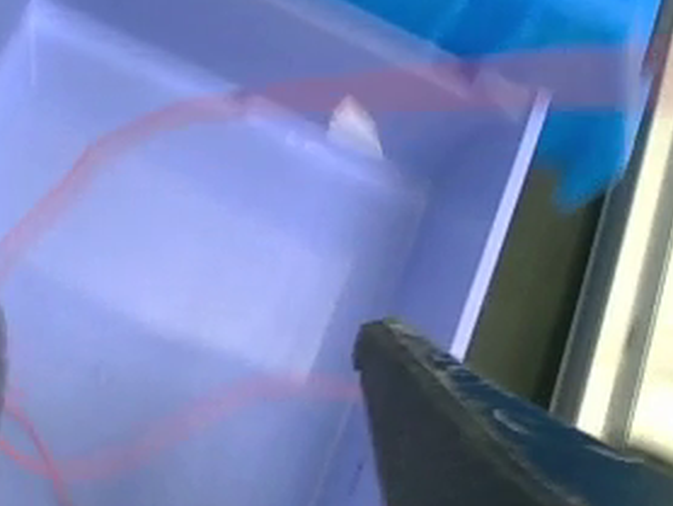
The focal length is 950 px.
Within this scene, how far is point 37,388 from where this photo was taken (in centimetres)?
28.5

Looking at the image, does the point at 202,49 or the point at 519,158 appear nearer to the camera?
the point at 519,158

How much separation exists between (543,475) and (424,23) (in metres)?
0.208

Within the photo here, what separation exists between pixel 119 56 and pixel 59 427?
0.130 m

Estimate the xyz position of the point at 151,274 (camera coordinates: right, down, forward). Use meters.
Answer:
(-0.061, 0.007, 0.307)

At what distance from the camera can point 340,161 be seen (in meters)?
0.340

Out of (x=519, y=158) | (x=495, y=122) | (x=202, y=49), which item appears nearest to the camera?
(x=519, y=158)

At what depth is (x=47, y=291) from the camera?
29.5 centimetres

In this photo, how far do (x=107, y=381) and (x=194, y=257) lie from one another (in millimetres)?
50

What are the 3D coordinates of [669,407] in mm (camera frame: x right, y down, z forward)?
(115, 54, 353)

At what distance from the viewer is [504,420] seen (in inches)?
4.13

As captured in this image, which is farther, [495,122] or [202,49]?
[202,49]

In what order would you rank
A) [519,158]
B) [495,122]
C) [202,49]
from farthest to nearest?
1. [202,49]
2. [495,122]
3. [519,158]

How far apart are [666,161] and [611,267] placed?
53 millimetres

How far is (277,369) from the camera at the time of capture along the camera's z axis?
0.311 m

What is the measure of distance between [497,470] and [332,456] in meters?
0.219

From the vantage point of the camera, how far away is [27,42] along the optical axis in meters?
0.317

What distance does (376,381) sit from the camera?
0.472 ft

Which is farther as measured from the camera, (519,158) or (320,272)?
(320,272)

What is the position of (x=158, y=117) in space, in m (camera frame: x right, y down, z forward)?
(-0.062, -0.047, 0.324)

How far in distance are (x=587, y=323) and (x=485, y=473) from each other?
0.903ft

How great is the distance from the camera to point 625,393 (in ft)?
1.151

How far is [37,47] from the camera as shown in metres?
0.317
